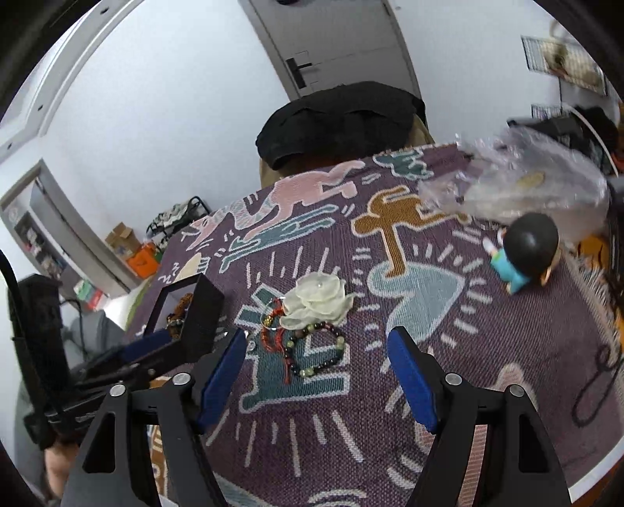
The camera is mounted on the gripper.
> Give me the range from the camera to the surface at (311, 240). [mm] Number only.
376
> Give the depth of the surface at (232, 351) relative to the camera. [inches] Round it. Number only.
4
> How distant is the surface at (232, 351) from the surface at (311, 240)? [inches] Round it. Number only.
11
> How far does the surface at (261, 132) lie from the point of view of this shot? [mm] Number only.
666
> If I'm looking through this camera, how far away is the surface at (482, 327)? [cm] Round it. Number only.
19
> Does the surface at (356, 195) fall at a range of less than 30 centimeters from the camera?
nope
